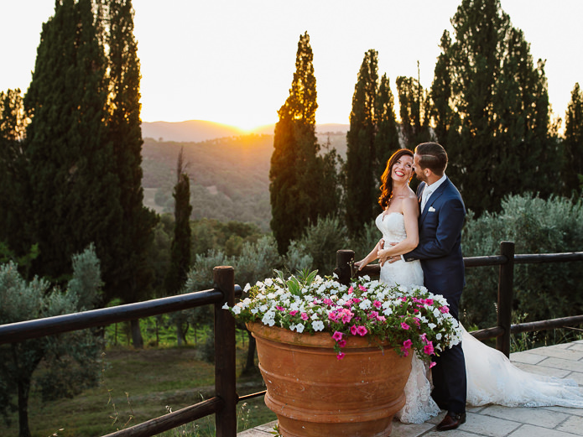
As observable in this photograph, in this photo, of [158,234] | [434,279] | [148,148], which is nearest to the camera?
[434,279]

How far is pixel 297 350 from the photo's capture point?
293 cm

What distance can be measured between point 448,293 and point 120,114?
1870 cm

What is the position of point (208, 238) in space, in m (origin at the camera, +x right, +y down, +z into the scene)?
(-5.30, 1.29, 36.52)

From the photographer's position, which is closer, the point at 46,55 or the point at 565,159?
the point at 46,55

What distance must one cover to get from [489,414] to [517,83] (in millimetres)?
16846

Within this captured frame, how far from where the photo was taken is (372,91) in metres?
22.7

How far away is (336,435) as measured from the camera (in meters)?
3.02

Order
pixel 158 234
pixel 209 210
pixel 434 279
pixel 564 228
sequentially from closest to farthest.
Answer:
1. pixel 434 279
2. pixel 564 228
3. pixel 158 234
4. pixel 209 210

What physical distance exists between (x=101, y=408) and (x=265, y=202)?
144ft

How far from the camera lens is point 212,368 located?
56.4 feet

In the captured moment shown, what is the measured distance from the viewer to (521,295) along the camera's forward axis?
13.8m

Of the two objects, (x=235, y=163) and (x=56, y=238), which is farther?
(x=235, y=163)

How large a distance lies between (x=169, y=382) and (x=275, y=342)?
13.6 meters

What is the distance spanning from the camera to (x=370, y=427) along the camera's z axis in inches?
121

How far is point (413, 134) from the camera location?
22.3m

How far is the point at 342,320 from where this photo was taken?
282 centimetres

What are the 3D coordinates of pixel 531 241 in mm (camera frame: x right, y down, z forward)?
(5929, 581, 13955)

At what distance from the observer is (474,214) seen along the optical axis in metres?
18.0

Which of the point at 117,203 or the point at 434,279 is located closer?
the point at 434,279

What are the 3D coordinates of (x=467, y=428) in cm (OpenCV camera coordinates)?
(112, 134, 360)

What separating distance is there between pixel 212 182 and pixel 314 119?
4096 centimetres

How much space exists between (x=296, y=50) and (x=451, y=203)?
20922mm
